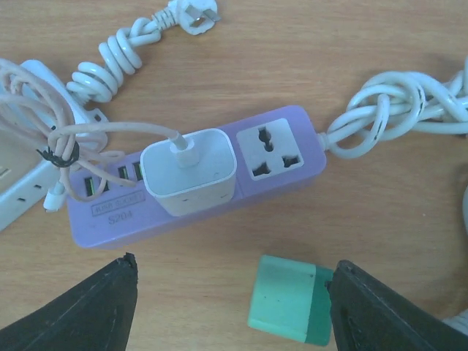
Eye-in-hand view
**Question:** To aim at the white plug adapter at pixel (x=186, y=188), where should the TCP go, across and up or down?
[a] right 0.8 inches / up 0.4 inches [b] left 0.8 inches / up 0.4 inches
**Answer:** b

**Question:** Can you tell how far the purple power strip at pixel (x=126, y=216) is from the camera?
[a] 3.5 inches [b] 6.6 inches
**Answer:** b

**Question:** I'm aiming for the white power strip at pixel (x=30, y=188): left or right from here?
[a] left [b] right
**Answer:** a

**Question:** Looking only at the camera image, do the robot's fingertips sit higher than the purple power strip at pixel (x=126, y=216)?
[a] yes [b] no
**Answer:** b

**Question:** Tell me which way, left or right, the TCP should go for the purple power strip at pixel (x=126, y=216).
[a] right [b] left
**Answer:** b

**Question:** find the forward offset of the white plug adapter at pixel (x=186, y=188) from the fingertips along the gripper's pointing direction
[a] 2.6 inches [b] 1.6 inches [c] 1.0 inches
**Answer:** b

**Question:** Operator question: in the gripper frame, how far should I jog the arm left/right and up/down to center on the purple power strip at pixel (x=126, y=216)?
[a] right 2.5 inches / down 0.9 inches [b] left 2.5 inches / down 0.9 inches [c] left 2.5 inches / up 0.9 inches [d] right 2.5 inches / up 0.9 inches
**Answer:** b

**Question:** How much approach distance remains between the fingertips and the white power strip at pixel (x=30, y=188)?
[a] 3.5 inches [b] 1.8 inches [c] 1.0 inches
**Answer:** a

